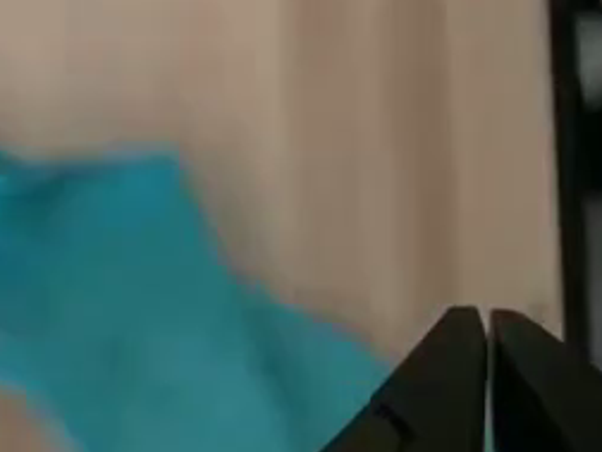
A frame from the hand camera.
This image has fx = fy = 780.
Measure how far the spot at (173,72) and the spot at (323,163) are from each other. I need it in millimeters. about 64 mm
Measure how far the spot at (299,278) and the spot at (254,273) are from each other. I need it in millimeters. about 18 mm
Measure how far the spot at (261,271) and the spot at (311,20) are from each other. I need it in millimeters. about 93 mm
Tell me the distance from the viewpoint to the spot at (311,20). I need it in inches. about 11.2 in
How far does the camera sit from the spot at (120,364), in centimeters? about 23.3 cm
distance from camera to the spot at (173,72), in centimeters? about 25.9 cm
